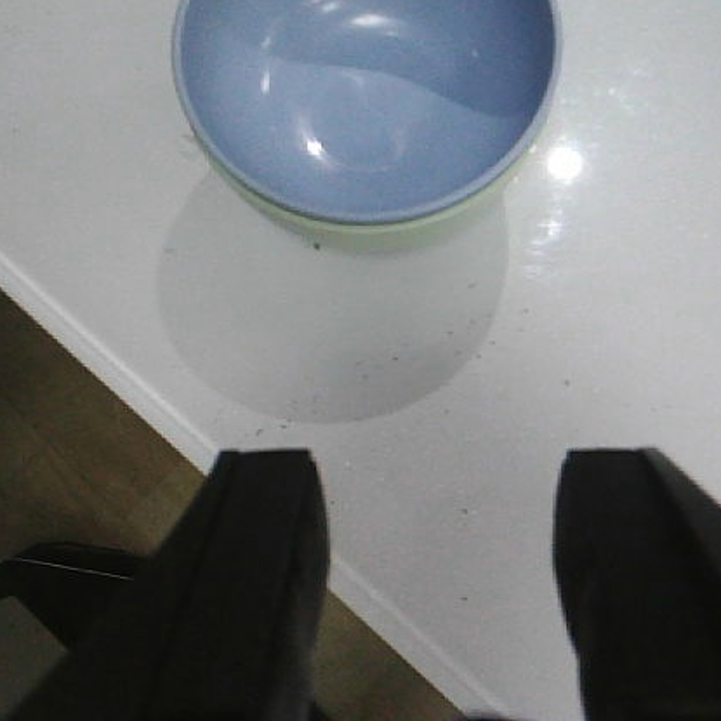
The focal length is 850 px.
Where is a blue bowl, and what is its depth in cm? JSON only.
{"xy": [365, 30], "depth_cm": 35.2}
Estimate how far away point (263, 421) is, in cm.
31.8
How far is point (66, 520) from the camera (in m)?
1.05
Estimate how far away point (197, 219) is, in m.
0.35
